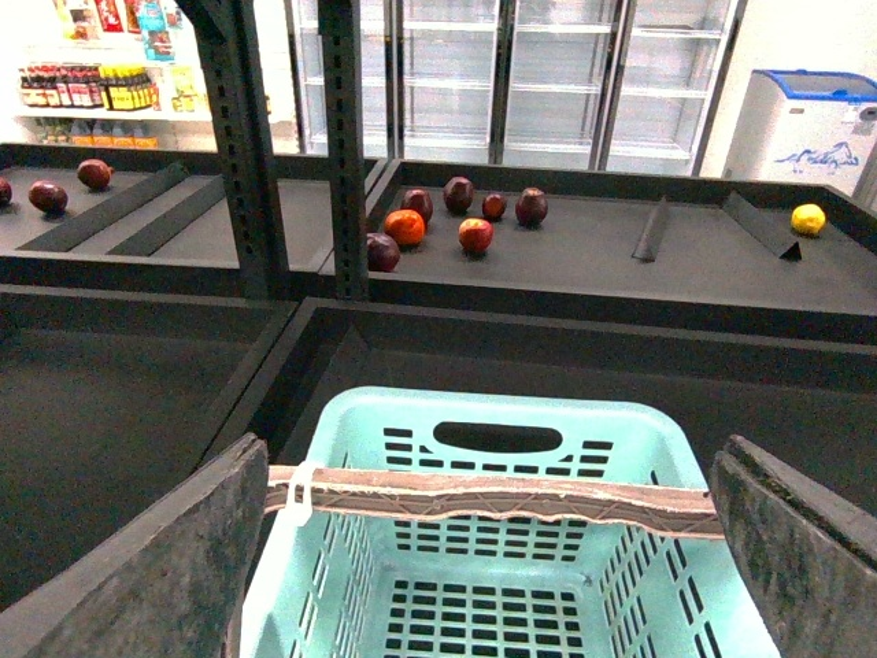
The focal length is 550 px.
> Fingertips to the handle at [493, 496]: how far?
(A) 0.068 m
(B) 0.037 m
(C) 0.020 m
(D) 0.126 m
D
